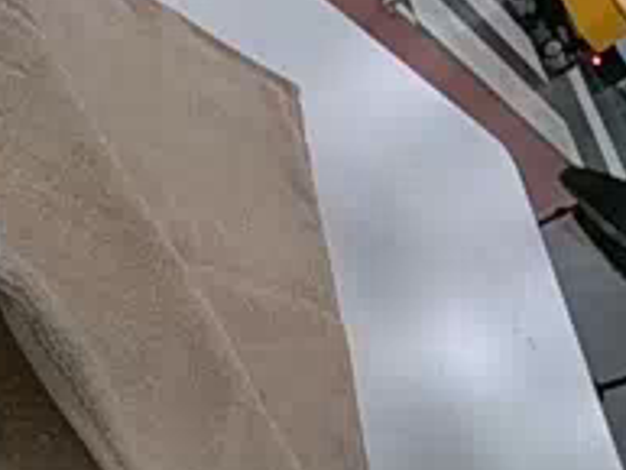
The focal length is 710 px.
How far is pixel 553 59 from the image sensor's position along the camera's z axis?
6.097 meters

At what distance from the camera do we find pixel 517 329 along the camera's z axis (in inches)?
28.26

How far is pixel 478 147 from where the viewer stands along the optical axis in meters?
0.881

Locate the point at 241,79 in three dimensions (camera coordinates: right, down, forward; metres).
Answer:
(-0.053, -0.113, 0.514)

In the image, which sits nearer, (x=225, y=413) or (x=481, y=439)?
(x=225, y=413)

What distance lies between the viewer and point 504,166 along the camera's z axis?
36.53 inches

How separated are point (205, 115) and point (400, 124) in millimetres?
304

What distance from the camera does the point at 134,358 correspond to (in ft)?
1.023

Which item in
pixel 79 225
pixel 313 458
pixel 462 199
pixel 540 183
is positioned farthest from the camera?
pixel 540 183

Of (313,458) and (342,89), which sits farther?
(342,89)

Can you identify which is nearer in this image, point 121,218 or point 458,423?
point 121,218

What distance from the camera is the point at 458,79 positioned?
13.405 ft

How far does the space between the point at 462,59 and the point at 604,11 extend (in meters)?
1.694

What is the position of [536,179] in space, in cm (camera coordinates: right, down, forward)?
(131.2, -32.1, 439.2)

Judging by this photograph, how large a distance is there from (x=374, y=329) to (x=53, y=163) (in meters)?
0.273

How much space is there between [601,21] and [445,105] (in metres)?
5.126

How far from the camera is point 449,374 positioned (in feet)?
1.871

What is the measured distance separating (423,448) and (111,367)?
271mm

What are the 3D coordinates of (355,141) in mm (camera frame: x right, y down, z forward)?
(34, -81, 627)

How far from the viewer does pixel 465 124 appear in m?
0.881

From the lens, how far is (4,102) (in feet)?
1.049

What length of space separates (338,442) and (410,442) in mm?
90

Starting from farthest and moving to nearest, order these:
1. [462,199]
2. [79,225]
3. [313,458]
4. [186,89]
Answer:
[462,199] → [186,89] → [313,458] → [79,225]
